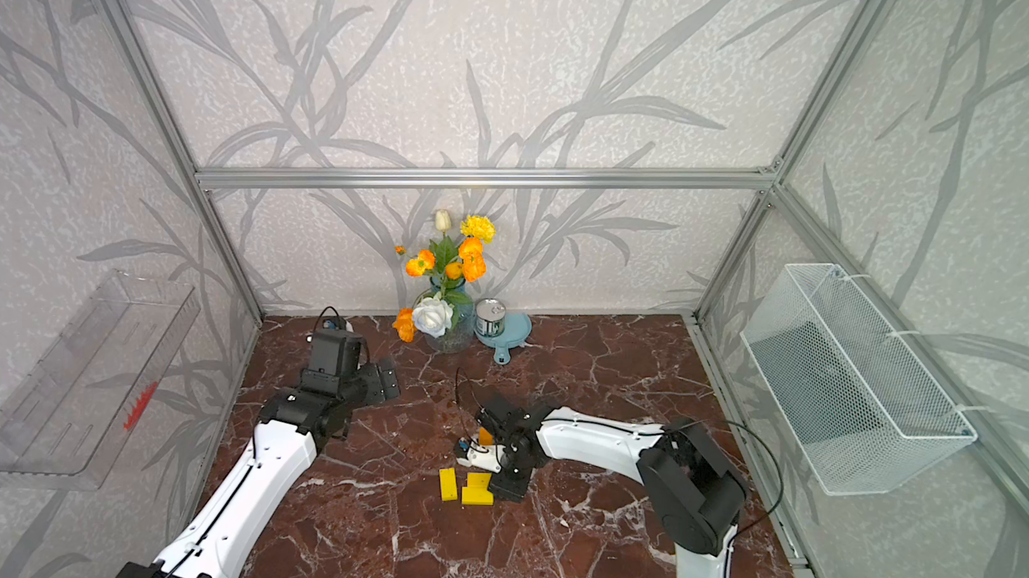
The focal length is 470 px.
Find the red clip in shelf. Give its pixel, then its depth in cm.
(141, 404), 67.0 cm
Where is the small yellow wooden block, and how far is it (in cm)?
(447, 476), 93.3 cm
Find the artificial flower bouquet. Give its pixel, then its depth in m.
(458, 255), 0.786 m
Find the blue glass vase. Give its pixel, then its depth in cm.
(446, 290), 100.9 cm
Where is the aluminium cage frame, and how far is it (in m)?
(213, 179), 0.951 m
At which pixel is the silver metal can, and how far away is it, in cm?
(490, 310), 116.3 cm
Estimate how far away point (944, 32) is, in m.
0.655
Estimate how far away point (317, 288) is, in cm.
121.4
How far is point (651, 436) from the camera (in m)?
0.547
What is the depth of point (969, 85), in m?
0.626
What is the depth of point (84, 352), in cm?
70.9
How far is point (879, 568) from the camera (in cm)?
75.6
